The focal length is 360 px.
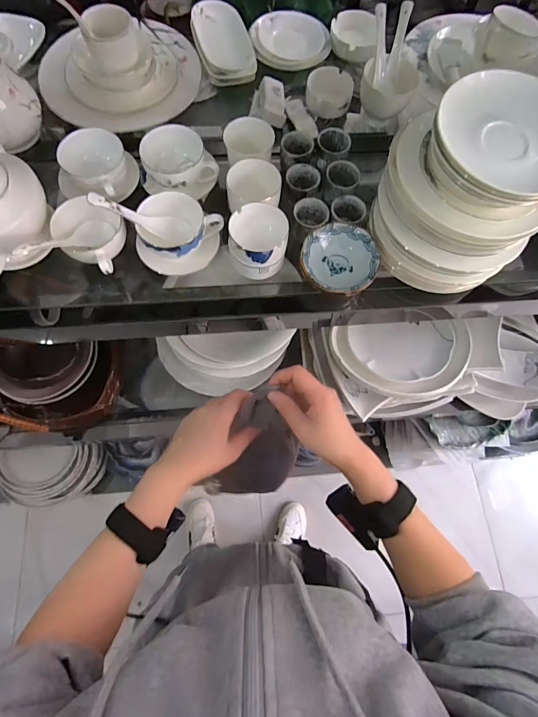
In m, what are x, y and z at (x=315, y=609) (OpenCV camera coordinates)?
(0.033, 0.176, 0.256)

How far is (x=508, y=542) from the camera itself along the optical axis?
1297 millimetres

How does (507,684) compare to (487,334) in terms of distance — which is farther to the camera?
(487,334)

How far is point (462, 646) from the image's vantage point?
28.5cm

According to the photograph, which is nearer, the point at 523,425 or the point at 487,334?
the point at 487,334

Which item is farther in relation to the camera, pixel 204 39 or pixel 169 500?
pixel 204 39

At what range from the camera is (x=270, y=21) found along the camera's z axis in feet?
2.08

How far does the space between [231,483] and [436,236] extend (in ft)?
1.32

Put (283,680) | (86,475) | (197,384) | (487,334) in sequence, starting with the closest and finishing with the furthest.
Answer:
(283,680) → (487,334) → (197,384) → (86,475)

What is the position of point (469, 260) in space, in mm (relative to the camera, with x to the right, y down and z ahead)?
(261, -127, 473)

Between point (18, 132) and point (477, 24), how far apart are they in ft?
2.51

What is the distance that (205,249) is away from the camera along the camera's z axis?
51.1 centimetres

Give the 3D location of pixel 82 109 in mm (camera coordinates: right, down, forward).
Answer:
(-307, -411, 601)

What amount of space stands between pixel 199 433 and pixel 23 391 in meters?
0.46

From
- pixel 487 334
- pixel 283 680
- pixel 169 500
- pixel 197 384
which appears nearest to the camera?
pixel 283 680

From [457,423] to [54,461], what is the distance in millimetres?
1135

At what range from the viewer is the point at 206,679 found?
0.21 meters

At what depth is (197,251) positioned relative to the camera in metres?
0.51

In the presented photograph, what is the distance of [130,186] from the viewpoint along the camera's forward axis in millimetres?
532

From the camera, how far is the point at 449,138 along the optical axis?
0.38 m

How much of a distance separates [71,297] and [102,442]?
0.68 meters

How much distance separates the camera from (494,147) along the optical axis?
0.38 m

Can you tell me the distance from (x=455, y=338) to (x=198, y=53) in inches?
26.15
